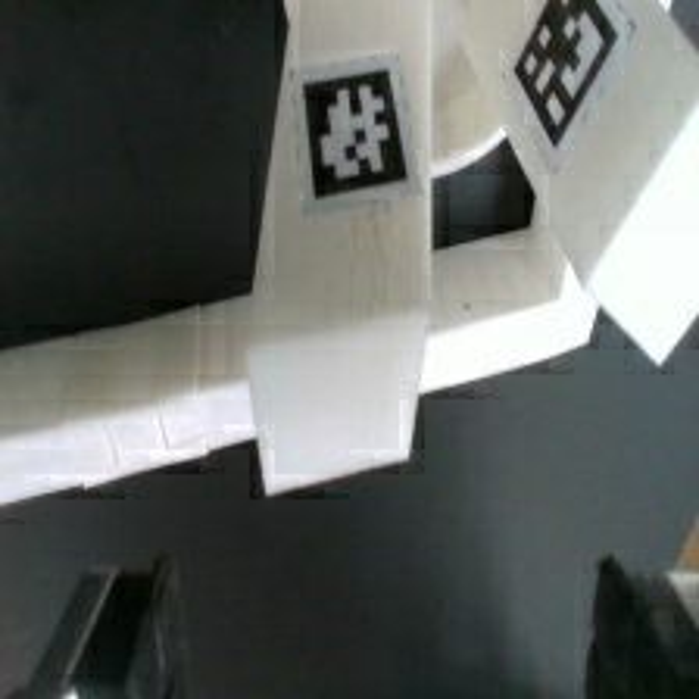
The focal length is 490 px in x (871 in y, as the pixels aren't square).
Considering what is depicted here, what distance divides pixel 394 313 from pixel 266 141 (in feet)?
0.370

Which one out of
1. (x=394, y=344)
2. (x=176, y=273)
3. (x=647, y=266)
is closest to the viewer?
(x=394, y=344)

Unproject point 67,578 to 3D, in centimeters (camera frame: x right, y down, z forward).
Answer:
(-16.0, 7.4, 27.5)

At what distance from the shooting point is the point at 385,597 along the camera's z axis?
340 mm

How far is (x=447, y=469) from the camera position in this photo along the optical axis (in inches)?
11.60

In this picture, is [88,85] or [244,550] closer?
[88,85]

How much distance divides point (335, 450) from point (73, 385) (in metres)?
0.138

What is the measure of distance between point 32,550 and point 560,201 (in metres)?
0.273

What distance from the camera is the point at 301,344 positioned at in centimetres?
9.3

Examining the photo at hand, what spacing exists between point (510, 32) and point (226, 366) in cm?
12.7

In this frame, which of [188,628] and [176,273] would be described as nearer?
[176,273]

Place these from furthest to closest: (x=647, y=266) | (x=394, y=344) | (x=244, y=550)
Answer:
1. (x=244, y=550)
2. (x=647, y=266)
3. (x=394, y=344)

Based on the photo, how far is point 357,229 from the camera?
0.101 metres

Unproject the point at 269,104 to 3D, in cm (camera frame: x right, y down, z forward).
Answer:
(-3.2, -5.1, 18.6)

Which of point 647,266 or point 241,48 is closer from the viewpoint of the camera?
point 647,266

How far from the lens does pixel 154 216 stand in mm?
197

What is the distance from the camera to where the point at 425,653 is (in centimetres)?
38.3

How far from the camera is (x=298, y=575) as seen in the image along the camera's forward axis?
0.312 m

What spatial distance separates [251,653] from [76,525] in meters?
0.128

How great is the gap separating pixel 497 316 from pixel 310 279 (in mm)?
131

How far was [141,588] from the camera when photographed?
0.077 metres

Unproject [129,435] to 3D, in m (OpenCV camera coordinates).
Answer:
(-0.090, 0.021, 0.198)

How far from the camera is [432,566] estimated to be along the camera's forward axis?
0.334 meters
